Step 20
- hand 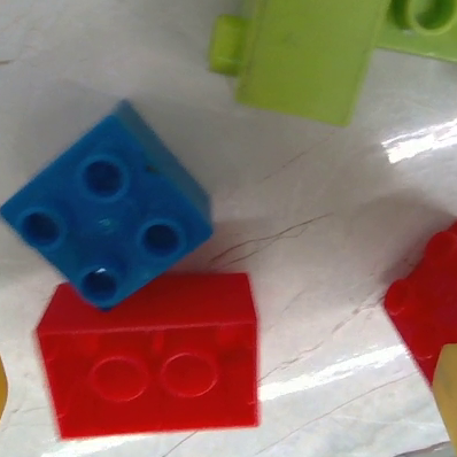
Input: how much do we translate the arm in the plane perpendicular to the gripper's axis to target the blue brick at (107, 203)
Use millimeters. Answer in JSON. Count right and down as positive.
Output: {"right_mm": -21, "down_mm": -33}
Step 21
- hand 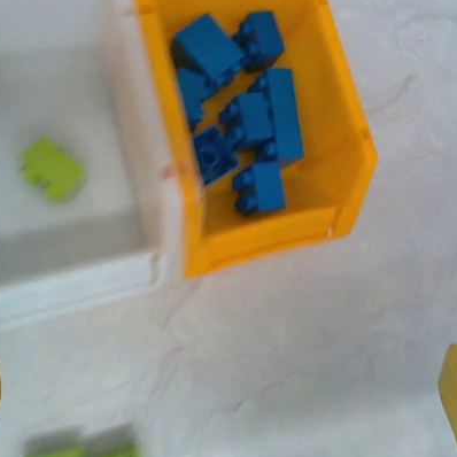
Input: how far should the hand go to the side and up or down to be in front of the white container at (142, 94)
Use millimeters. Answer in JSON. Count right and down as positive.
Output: {"right_mm": -37, "down_mm": -19}
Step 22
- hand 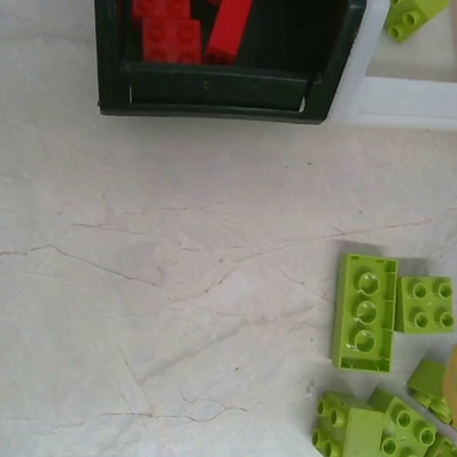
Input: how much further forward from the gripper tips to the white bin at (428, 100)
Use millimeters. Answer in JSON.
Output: {"value_mm": 177}
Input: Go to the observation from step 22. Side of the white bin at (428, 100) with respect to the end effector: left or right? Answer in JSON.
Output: {"value": "right"}
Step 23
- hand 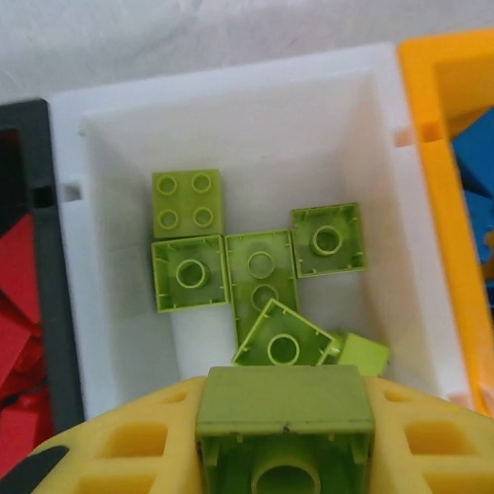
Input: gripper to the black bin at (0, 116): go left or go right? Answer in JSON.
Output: {"value": "left"}
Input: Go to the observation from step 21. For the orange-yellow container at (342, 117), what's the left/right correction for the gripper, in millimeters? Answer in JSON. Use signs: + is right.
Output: {"right_mm": 77}
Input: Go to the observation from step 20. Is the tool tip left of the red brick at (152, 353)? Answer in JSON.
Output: {"value": false}
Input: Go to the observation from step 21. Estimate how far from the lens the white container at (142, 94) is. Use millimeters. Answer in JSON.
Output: {"value_mm": 229}
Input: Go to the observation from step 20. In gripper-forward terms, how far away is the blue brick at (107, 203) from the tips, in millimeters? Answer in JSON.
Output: {"value_mm": 10}
